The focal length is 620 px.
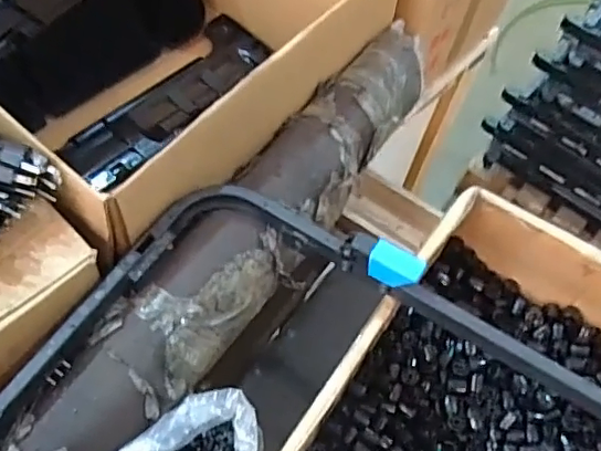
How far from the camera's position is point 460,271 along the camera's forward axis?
0.850 metres

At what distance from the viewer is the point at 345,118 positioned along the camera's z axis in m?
0.822

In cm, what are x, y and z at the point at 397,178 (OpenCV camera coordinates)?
(20.8, -9.6, 142.1)

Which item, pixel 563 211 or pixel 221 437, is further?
pixel 563 211

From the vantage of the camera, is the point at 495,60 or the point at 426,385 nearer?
the point at 426,385

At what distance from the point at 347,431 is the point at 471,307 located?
9.07 inches

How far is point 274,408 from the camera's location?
36.89 inches

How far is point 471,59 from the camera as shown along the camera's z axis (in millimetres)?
1238

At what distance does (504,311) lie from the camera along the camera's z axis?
82.7 centimetres

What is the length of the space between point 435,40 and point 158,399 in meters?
0.691

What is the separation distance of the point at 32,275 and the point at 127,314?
10.4 centimetres

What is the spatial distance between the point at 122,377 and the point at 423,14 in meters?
0.651

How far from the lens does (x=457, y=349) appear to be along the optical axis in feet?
2.584

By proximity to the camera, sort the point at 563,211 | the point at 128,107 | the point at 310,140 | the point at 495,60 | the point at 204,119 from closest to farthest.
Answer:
the point at 204,119
the point at 310,140
the point at 128,107
the point at 563,211
the point at 495,60

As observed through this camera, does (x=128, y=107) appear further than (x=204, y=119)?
Yes

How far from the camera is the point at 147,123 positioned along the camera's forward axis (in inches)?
40.81

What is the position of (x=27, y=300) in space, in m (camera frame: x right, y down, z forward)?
(-0.270, 0.074, 0.585)

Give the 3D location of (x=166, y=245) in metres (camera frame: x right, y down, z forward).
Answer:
(-0.150, 0.025, 0.676)

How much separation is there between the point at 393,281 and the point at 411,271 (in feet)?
0.067

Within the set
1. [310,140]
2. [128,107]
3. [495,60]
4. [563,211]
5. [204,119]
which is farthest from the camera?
[495,60]

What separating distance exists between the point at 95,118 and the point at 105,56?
0.106m

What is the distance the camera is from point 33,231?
63.3cm

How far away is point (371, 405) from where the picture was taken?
75.1 cm
